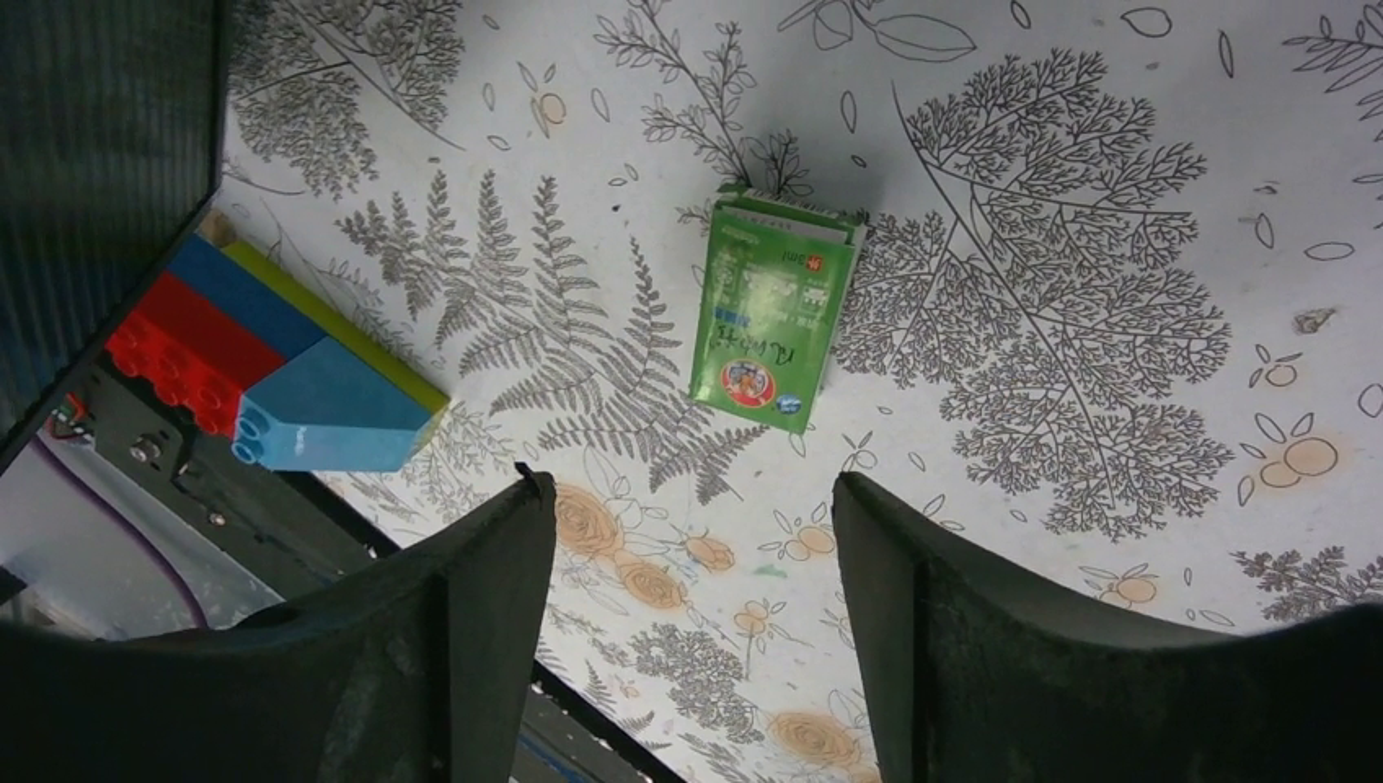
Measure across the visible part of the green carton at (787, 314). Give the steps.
Actual size ~ 3.4 cm
Edges: (704, 289), (834, 328)
Size in the image = sqrt((834 - 704)**2 + (328 - 289)**2) = 136 px
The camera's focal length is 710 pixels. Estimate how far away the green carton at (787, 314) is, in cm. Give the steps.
Distance from the camera = focal length * actual size / size in the image = 710 * 3.4 / 136 = 17.8 cm
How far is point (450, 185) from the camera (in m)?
0.209
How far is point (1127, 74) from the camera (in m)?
0.135
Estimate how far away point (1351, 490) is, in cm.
16.5
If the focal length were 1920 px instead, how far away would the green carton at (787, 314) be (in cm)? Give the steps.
Distance from the camera = focal length * actual size / size in the image = 1920 * 3.4 / 136 = 48.0 cm
